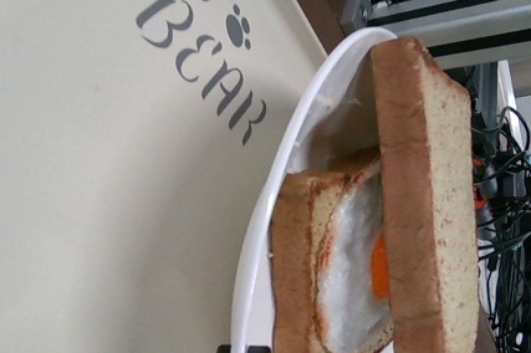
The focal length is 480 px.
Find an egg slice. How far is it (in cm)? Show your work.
Pixel: (351, 305)
Edge pixels: (352, 178), (352, 352)
Size in pixels = 352 - 178 = 174 px
Physical size ≈ 6.8 cm
Depth = focal length × physical size / size in pixels = 480 × 6.8 / 174 = 18.8 cm
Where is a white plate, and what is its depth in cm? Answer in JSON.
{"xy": [332, 123], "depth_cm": 19.8}
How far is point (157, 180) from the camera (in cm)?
17.8
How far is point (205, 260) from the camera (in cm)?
19.8
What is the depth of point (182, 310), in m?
0.185
